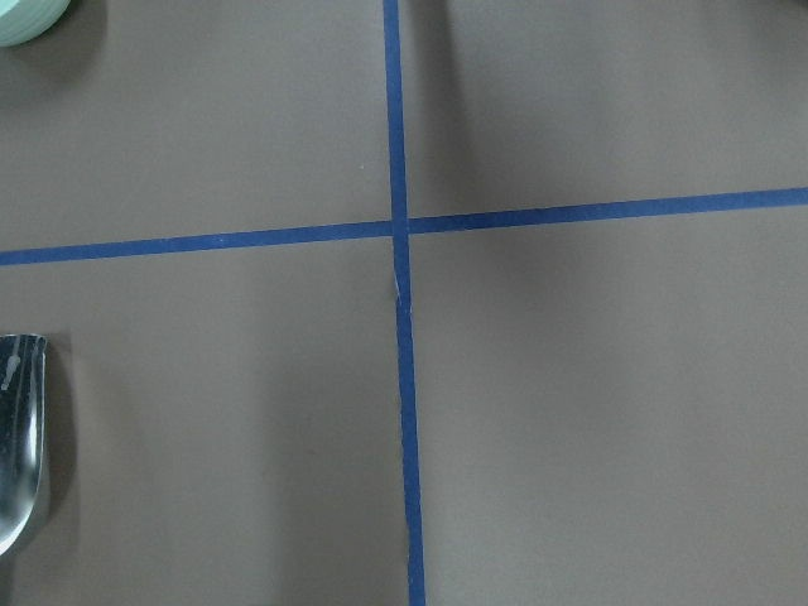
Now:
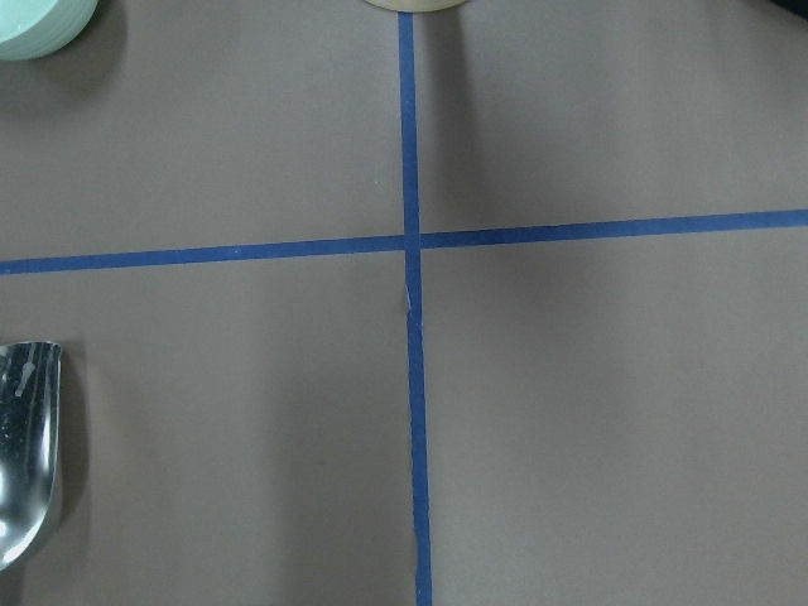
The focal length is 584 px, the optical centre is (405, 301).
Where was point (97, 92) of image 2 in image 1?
[78, 80]
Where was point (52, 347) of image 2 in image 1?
[37, 340]
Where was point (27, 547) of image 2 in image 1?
[15, 541]
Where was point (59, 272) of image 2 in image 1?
[43, 263]
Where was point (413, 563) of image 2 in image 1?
[405, 553]
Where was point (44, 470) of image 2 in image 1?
[31, 463]
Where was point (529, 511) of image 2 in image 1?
[522, 499]
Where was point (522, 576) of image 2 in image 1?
[515, 564]
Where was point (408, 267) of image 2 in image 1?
[396, 253]
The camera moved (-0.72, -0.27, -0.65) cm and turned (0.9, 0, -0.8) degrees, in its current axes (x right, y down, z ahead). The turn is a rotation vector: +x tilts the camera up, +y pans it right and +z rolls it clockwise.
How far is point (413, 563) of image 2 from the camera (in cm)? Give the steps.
In image 1: (405, 553)
Lens distortion: small
Corrected for the turn = (405, 553) rotated by (-0.9, 0, 0.8) degrees = (401, 564)
Shift in x = 401 - 413 = -12 px
Pixels from centre = 401 - 405 = -4 px
Depth = (focal length * move right - pixels from centre * move ahead) / shift = (584 * (-0.72) - (-4) * (-0.65)) / (-12) = (-420.48 - 2.6) / (-12) = -423.08 / (-12) = 35.3 cm
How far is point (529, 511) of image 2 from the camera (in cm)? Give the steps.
In image 1: (522, 499)
Lens distortion: small
Corrected for the turn = (522, 499) rotated by (-0.9, 0, 0.8) degrees = (520, 511)
Shift in x = 520 - 529 = -9 px, too small to triangulate
Depth by eye ≈ 35.1 cm
